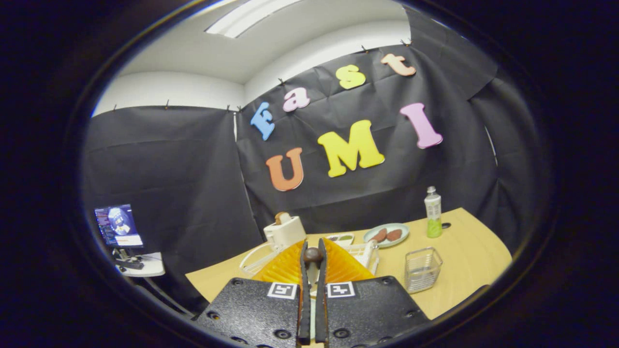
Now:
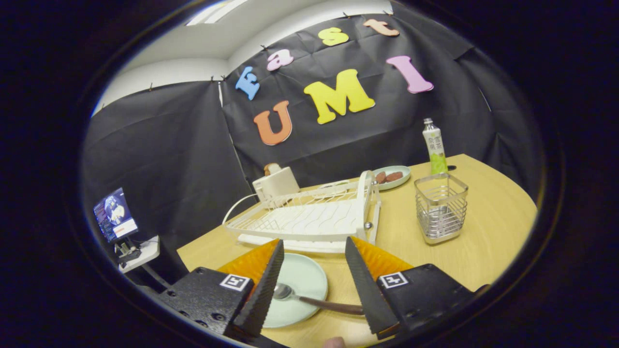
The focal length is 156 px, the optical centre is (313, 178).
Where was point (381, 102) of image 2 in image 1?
[391, 158]
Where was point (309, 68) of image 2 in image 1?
[324, 114]
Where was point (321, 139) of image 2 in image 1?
[330, 191]
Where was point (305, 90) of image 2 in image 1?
[319, 140]
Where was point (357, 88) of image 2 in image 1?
[369, 143]
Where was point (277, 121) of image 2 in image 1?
[289, 168]
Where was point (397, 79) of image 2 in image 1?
[408, 132]
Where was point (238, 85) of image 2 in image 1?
[253, 121]
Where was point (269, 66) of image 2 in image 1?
[285, 106]
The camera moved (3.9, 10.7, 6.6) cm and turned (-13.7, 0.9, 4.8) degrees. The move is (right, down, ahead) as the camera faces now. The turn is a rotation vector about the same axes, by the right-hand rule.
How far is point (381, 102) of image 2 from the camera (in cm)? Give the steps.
Same point in image 1: (391, 158)
Lens distortion: too large to triangulate
Estimated depth ≈ 63.2 cm
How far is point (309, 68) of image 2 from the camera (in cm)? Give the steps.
Same point in image 1: (324, 114)
Lens distortion: too large to triangulate
Estimated depth ≈ 70.8 cm
